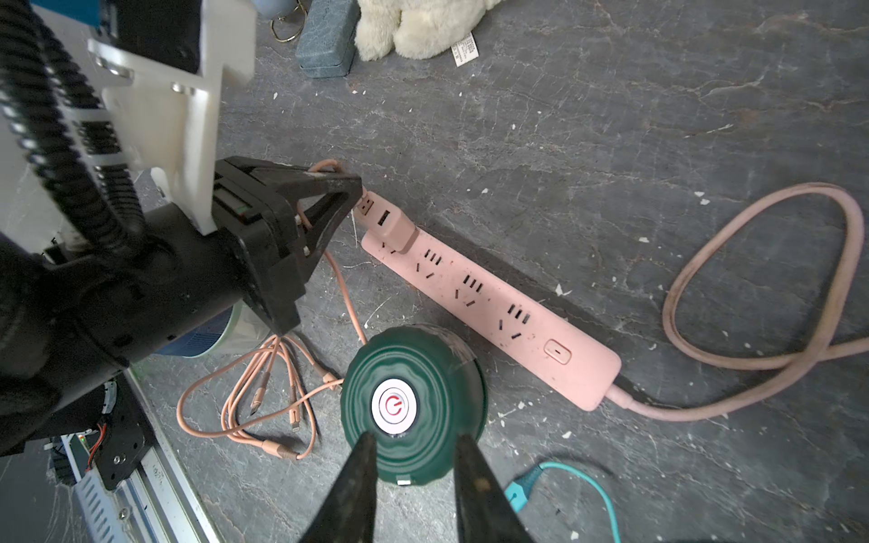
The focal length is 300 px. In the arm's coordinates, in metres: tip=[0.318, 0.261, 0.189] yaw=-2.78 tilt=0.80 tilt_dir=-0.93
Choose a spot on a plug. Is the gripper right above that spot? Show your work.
Plug: pixel (378, 213)
Spot straight below the gripper: (456, 417)
Offset right in the image ≈ -0.062 m
Offset up in the image ≈ 0.132 m
Image right, in the arm's axes = (cos(yaw), sin(yaw)) = (cos(-2.78), sin(-2.78)) = (-0.935, -0.354)
Image up, in the arm's axes = (-sin(yaw), cos(yaw)) = (0.354, -0.935)
Move = offset right · image right + offset up · image up = -0.062 · (-0.935, -0.354) + 0.132 · (0.354, -0.935) = (0.105, -0.101) m
New position = tip + move = (0.318, 0.261) + (0.105, -0.101) = (0.423, 0.160) m
Length of the move = √(0.105² + (-0.101)²) = 0.146 m
Lined up (within 0.02 m)? 0.146 ≥ 0.02, so no
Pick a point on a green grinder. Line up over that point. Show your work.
Green grinder: pixel (414, 385)
Spot straight below the gripper: (456, 417)
Offset right in the image ≈ -0.020 m
Offset up in the image ≈ 0.014 m
Image right, in the arm's axes = (cos(yaw), sin(yaw)) = (cos(-2.78), sin(-2.78)) = (-0.935, -0.354)
Image up, in the arm's axes = (-sin(yaw), cos(yaw)) = (0.354, -0.935)
Move = offset right · image right + offset up · image up = -0.020 · (-0.935, -0.354) + 0.014 · (0.354, -0.935) = (0.024, -0.006) m
New position = tip + move = (0.318, 0.261) + (0.024, -0.006) = (0.342, 0.255) m
Length of the move = √(0.024² + (-0.006)²) = 0.025 m
Already lined up (within 0.02 m)? 0.025 ≥ 0.02, so no
